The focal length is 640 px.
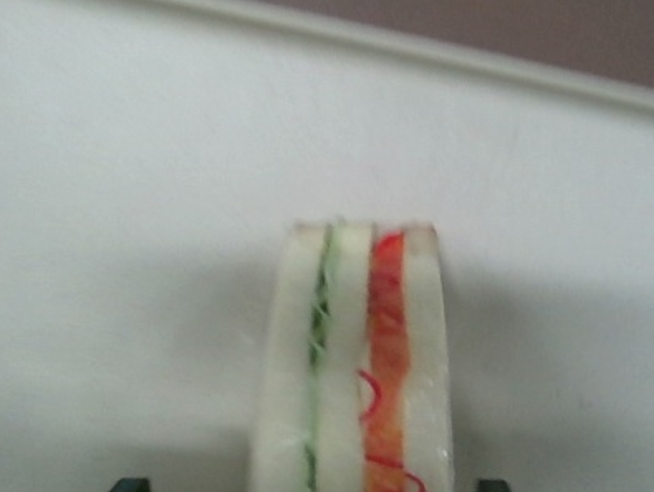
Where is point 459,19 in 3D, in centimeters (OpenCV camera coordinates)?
(4.2, -7.1, 20.4)

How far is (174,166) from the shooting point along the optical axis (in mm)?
207

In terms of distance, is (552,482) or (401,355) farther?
(552,482)

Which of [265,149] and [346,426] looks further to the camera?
[265,149]

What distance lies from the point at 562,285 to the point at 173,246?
0.130m

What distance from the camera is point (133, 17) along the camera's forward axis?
202mm

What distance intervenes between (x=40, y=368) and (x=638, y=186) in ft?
0.681

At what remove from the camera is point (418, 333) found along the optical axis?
0.167m

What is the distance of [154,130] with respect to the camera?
8.10 inches

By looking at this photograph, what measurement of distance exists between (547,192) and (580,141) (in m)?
0.020

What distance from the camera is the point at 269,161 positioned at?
0.208 meters

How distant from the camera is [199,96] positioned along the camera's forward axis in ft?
0.672

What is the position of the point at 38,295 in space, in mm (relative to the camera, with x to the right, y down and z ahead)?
(-92, 16, 211)

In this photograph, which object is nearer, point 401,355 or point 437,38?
point 401,355

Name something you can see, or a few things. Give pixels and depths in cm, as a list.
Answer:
- cream tray [48,216]: 20.8 cm
- sandwich [348,449]: 14.5 cm

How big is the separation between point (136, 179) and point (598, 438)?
182 mm

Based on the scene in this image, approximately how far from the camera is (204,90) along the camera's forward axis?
20.5 centimetres

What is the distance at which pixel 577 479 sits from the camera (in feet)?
0.733
